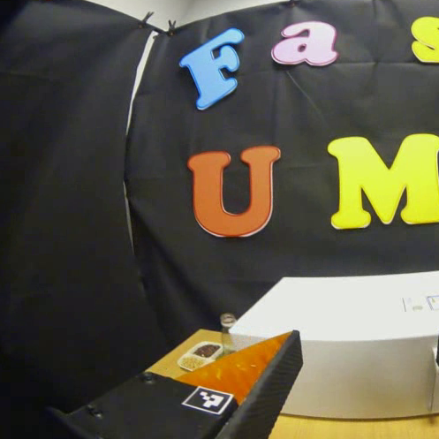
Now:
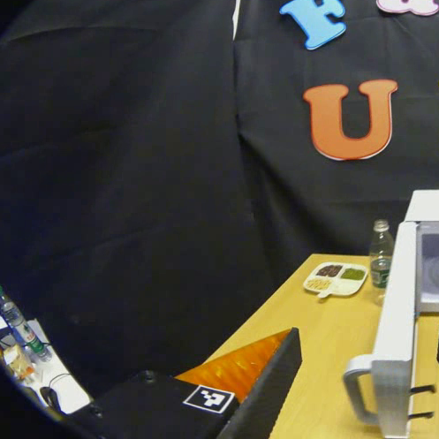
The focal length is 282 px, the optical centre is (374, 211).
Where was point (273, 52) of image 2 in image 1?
[168, 110]
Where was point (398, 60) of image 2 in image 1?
[286, 121]
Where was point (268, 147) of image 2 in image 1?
[154, 217]
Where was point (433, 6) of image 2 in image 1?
[331, 54]
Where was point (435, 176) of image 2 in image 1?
[321, 255]
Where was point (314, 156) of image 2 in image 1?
[196, 231]
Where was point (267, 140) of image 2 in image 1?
[153, 209]
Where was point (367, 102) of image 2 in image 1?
[248, 172]
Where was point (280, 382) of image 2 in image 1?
on the gripper
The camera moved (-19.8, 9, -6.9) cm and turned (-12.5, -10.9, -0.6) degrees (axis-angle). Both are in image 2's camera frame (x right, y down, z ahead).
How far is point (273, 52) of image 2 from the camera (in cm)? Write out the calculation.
In image 1: (168, 110)
Lens distortion: too large to triangulate
Depth ≈ 79.6 cm
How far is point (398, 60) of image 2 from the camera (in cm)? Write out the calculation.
In image 1: (286, 121)
Lens distortion: too large to triangulate
Depth ≈ 81.3 cm
